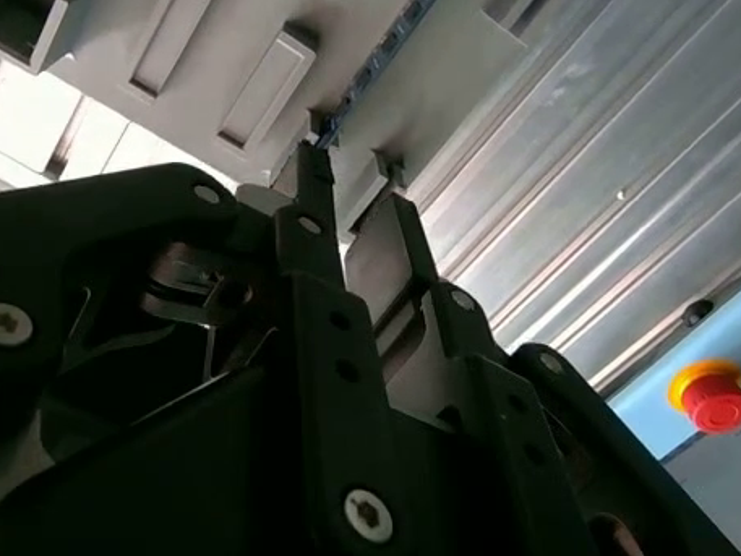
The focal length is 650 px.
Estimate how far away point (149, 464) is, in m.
0.07
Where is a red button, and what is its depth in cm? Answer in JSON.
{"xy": [714, 399], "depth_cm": 31.0}
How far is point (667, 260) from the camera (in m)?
0.33
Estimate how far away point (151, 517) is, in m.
0.06
